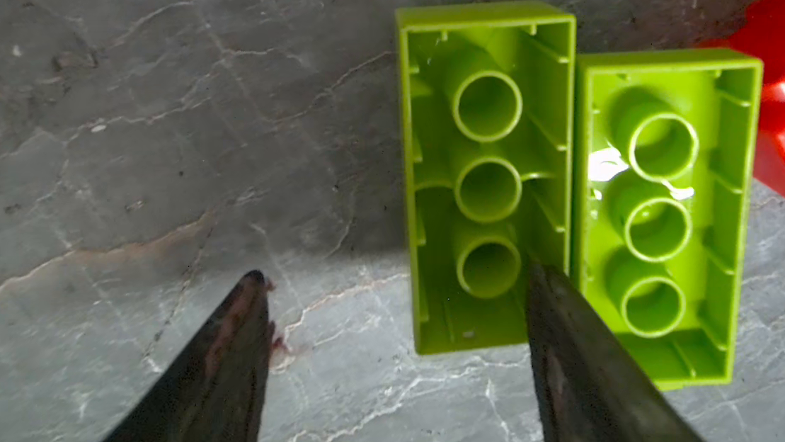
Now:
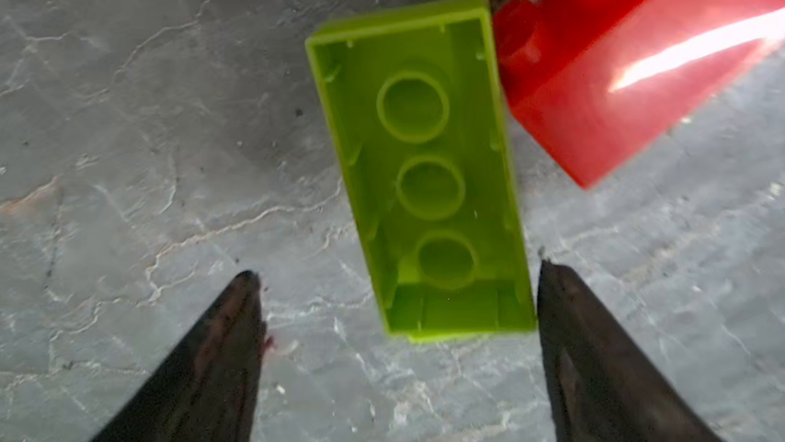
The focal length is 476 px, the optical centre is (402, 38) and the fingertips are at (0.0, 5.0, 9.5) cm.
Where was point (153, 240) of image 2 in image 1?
[304, 291]
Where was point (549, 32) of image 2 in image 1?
out of view
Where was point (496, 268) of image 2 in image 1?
[702, 316]
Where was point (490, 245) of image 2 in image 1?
[700, 291]
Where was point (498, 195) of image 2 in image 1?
[723, 238]
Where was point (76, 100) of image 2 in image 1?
[261, 125]
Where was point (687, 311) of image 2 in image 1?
out of view
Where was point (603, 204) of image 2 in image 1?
[766, 250]
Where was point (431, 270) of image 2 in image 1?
[635, 316]
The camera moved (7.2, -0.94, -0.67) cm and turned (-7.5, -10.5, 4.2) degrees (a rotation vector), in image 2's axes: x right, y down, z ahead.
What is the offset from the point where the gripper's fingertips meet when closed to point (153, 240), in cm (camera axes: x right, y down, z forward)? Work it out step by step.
In image 1: (304, 291)
Lens distortion: small
Without the rotation = (304, 291) rotated by (7.5, 10.5, -4.2) degrees = (411, 215)
Parallax in x = 411 - 153 = 258 px
Pixels from centre = 411 - 402 = 9 px
Depth = (focal length * move right - pixels from centre * move ahead) / parallax = (476 * 7.2 - 9 * (-0.67)) / 258 = (3427.2 - (-6.03)) / 258 = 3433.23 / 258 = 13.3 cm
Right of the camera ~ -7.0 cm
Down from the camera ~ 5.3 cm
Offset = (right, down, depth) - fingertips = (-7.0, 5.3, 13.3) - (0.0, 5.0, 9.5) = (-7.0, 0.3, 3.8) cm
Between the fingers? no
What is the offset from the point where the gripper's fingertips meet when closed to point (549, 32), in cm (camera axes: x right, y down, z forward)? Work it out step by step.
In image 1: out of view, so can't triangulate
Estimated depth ~ 8.0 cm
Right of the camera = (x - centre x) * depth / focal length = (549 - 402) * 8.0 / 476 = 2.5 cm
Down from the camera = (y - centre y) * depth / focal length = (32 - 38) * 8.0 / 476 = -0.1 cm
Offset = (right, down, depth) - fingertips = (2.5, -0.1, 8.0) - (0.0, 5.0, 9.5) = (2.5, -5.1, -1.5) cm
Between the fingers? no
